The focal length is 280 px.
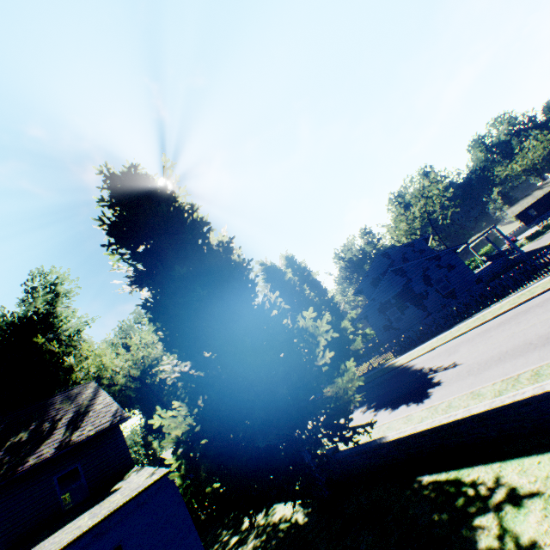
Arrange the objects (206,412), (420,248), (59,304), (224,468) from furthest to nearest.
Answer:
(420,248) → (59,304) → (224,468) → (206,412)

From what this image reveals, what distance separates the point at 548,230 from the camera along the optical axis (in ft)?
122

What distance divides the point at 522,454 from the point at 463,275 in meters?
22.8

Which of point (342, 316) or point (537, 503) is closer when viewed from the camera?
point (537, 503)

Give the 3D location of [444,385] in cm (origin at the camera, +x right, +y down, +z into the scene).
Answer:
(692, 451, 1122)

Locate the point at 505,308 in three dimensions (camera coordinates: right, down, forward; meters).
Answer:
(12.83, 1.89, 15.29)

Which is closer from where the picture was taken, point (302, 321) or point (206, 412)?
point (206, 412)

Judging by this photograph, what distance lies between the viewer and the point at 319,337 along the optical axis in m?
10.4

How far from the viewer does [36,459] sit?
12.7 m

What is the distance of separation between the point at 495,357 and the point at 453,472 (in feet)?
20.3

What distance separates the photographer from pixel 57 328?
29312mm

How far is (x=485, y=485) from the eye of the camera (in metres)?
5.32

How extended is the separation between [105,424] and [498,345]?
63.5 ft

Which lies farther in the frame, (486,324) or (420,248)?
(420,248)

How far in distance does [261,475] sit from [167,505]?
5.37m

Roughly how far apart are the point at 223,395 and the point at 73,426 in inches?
485

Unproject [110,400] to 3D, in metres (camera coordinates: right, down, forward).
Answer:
(-10.19, 7.80, 17.03)

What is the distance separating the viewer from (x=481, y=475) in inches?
221

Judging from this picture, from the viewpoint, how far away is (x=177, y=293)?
35.2 ft

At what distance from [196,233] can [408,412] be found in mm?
10572

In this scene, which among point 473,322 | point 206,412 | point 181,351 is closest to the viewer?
point 206,412

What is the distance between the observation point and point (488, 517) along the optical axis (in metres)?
4.67

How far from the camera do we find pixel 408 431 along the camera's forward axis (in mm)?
7426
